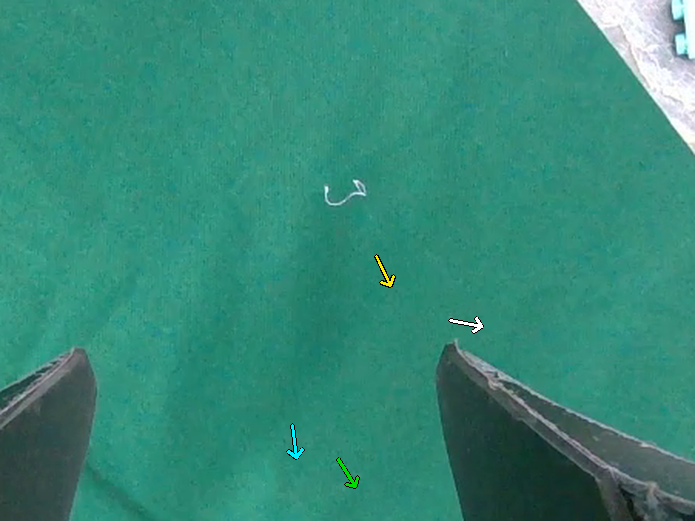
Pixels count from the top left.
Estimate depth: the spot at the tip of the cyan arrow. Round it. 11in
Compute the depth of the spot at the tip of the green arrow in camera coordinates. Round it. 12in
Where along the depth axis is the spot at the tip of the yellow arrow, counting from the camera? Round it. 12in
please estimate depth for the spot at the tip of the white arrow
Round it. 12in
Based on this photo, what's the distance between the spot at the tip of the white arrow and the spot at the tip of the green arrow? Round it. 4in
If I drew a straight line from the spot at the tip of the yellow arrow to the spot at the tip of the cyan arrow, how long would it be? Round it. 3in
